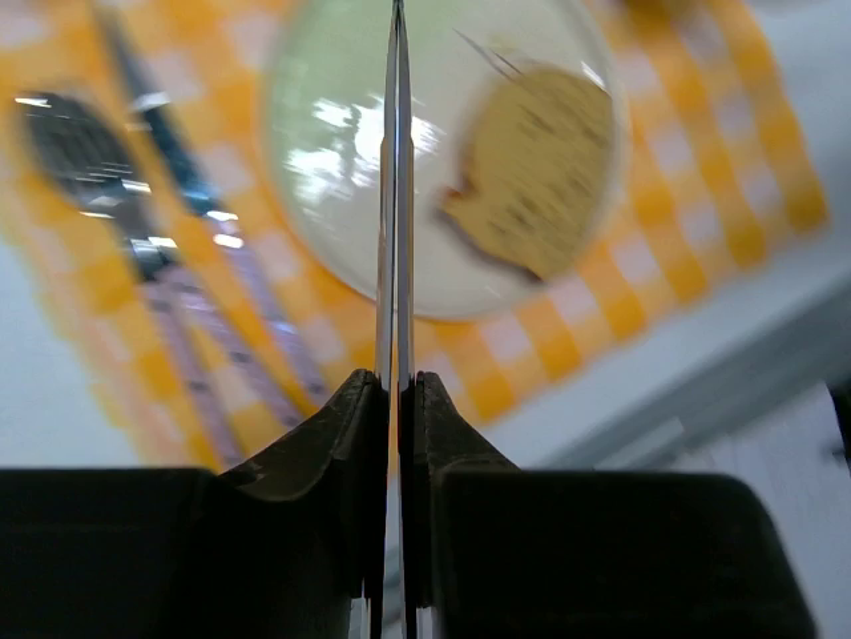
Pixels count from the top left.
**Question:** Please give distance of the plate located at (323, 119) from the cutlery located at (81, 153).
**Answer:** 0.126 metres.

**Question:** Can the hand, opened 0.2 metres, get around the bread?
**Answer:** Yep.

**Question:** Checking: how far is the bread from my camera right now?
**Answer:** 0.314 metres.

